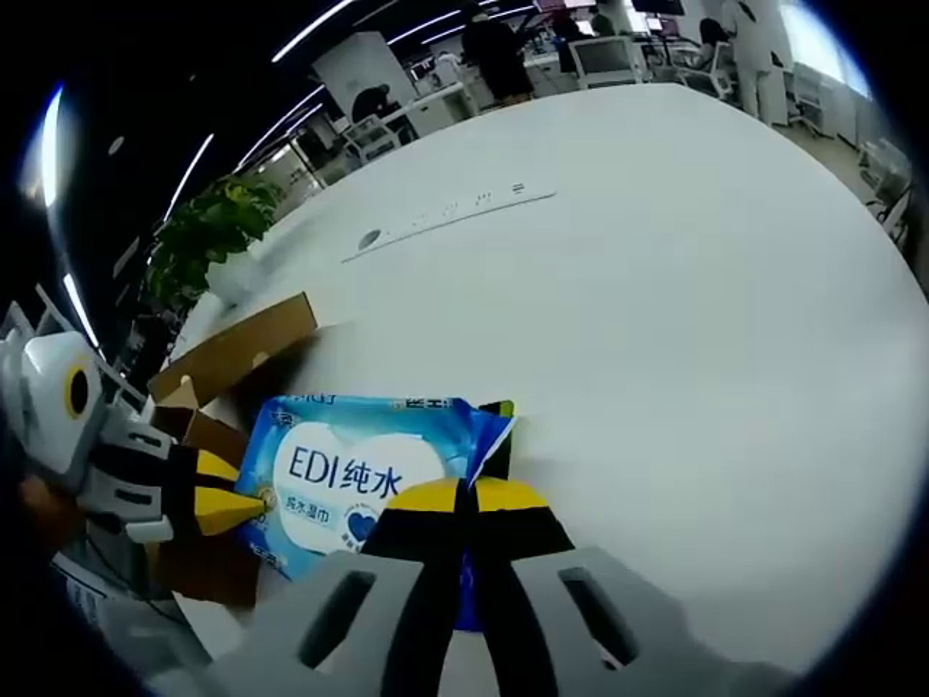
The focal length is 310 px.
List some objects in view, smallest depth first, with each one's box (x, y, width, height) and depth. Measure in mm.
- white desk: [382, 83, 94, 55], 2226 mm
- white office chair: [343, 115, 58, 49], 2537 mm

